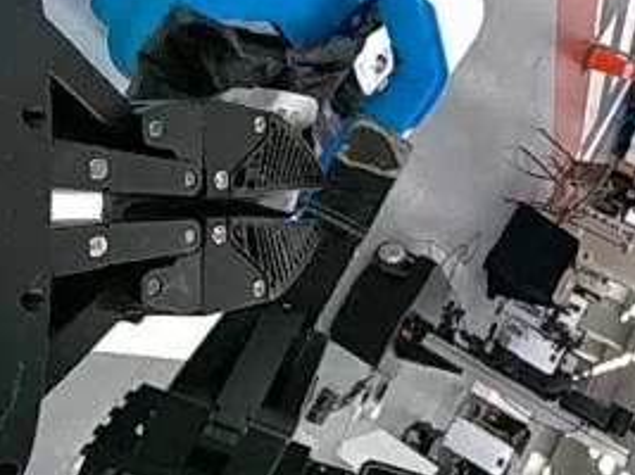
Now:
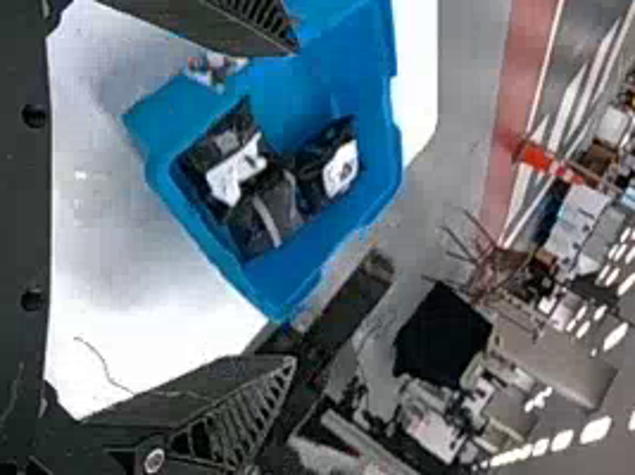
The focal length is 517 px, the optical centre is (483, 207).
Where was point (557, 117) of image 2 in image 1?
[627, 15]
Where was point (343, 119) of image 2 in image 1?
[367, 2]
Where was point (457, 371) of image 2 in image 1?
[549, 287]
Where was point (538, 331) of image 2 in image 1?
[627, 243]
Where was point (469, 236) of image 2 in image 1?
[546, 153]
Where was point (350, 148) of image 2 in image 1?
[381, 36]
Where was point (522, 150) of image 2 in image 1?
[591, 56]
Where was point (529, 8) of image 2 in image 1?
out of view
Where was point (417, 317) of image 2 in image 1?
[503, 240]
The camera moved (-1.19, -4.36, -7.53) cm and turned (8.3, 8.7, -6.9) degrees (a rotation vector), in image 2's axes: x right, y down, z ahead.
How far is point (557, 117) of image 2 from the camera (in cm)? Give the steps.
Match in image 1: (627, 15)
Lens distortion: small
Corrected for the turn = (627, 15) rotated by (-8.3, -8.7, 6.9) degrees = (557, 114)
Parallax in y = 114 - 117 = -3 px, too small to triangulate
Estimated depth ≈ 607.9 cm
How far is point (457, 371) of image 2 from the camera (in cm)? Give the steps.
Match in image 1: (549, 287)
Lens distortion: small
Corrected for the turn = (549, 287) rotated by (-8.3, -8.7, 6.9) degrees = (456, 368)
Parallax in y = 368 - 371 = -3 px, too small to triangulate
Estimated depth ≈ 484.1 cm
